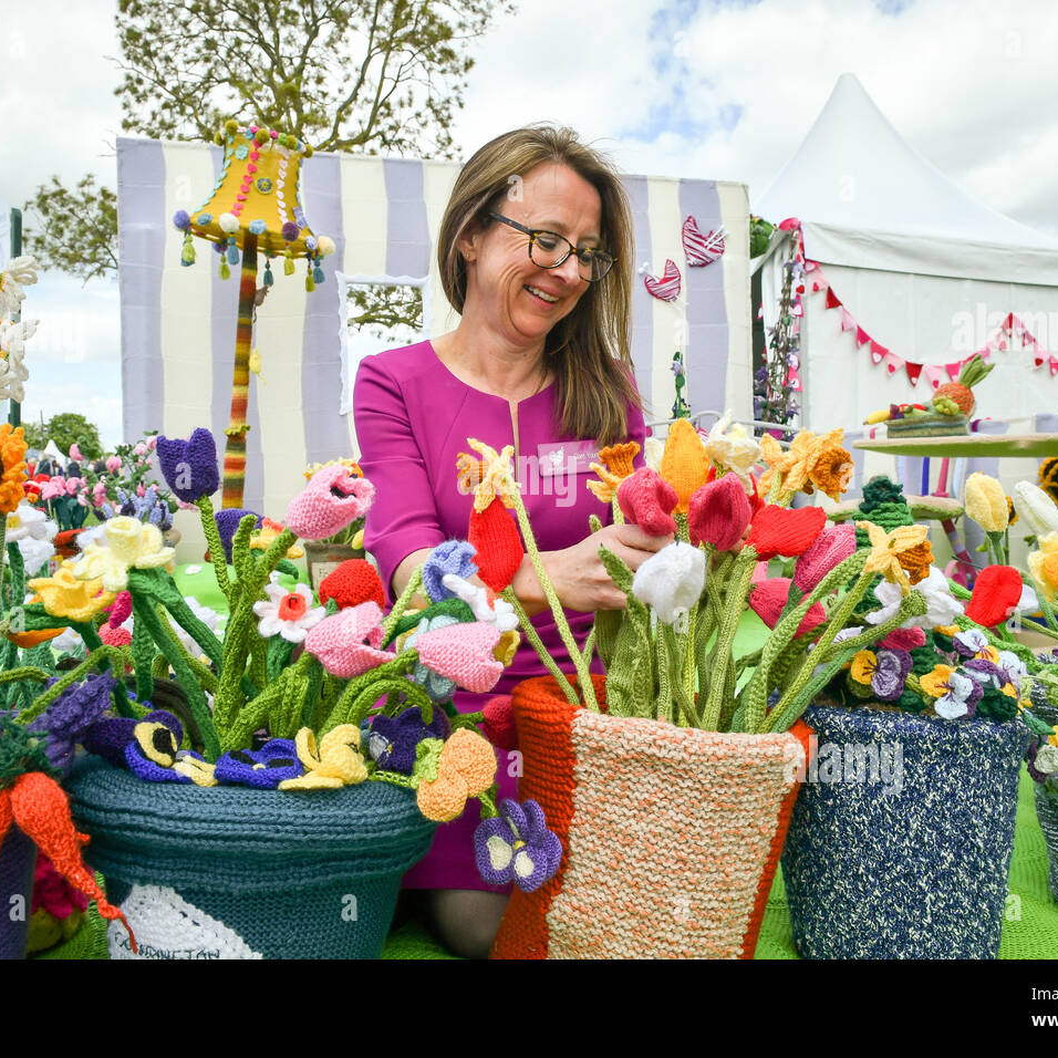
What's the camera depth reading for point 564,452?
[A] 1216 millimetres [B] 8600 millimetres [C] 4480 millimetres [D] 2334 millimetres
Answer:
A
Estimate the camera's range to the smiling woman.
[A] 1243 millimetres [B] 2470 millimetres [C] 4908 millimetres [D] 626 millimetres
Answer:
A
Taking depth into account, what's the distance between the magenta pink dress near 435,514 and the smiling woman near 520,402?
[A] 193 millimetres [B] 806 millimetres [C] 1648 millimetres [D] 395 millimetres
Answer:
A
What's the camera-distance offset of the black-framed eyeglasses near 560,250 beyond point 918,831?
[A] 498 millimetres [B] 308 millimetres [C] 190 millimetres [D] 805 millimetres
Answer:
B
